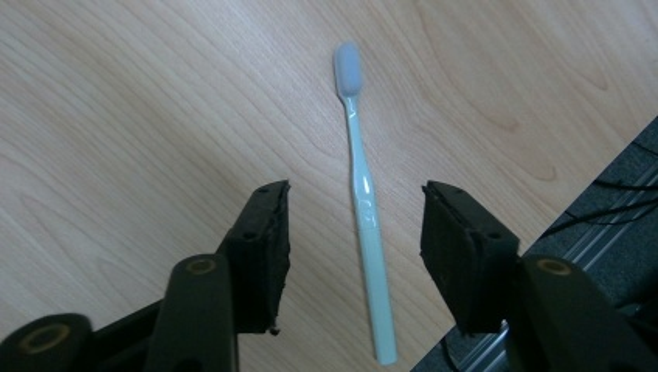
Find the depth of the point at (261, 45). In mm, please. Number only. 185
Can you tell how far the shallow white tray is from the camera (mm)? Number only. shallow white tray not visible
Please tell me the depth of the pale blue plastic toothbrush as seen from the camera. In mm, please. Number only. 195
